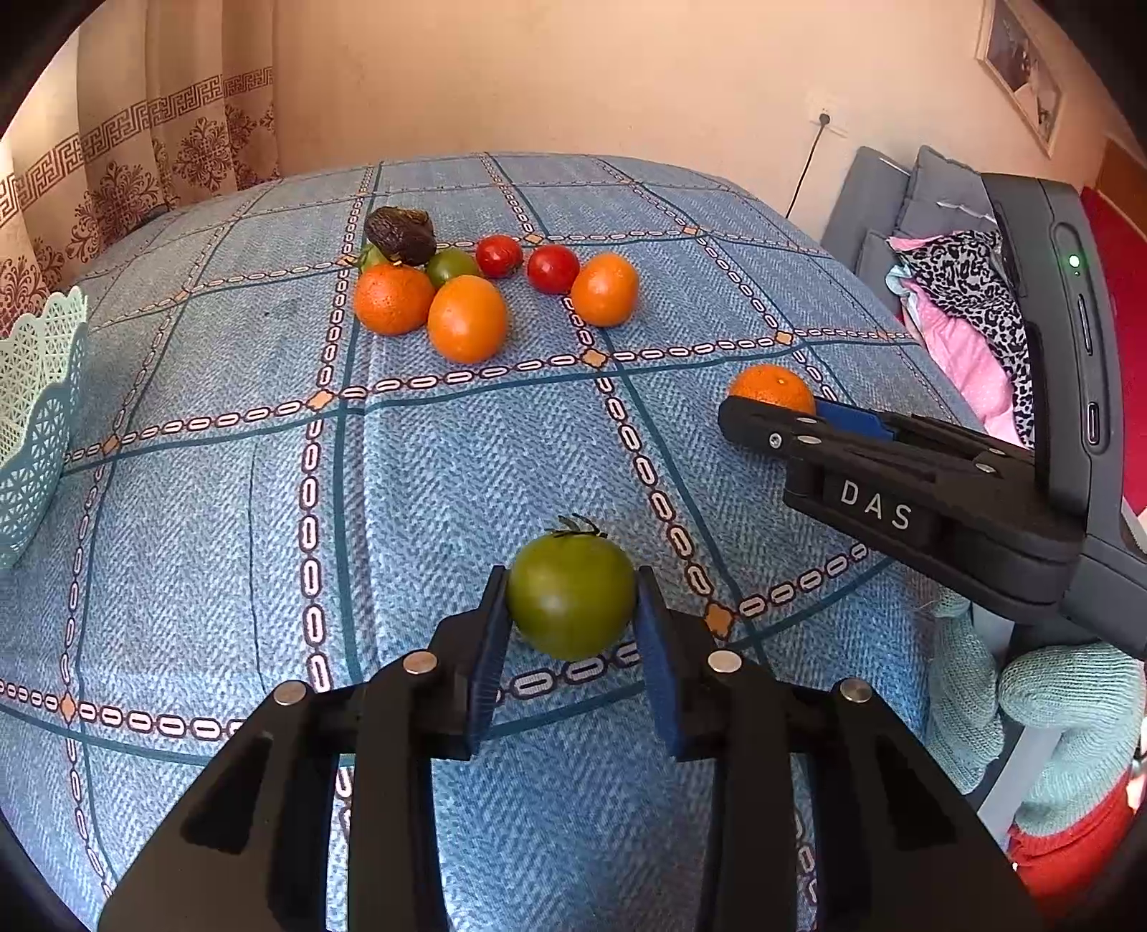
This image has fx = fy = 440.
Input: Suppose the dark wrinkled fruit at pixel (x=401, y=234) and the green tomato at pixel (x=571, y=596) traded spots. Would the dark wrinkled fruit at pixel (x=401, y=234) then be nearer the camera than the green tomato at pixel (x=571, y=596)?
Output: Yes
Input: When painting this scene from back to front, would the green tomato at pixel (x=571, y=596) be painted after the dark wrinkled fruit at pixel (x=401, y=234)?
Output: Yes
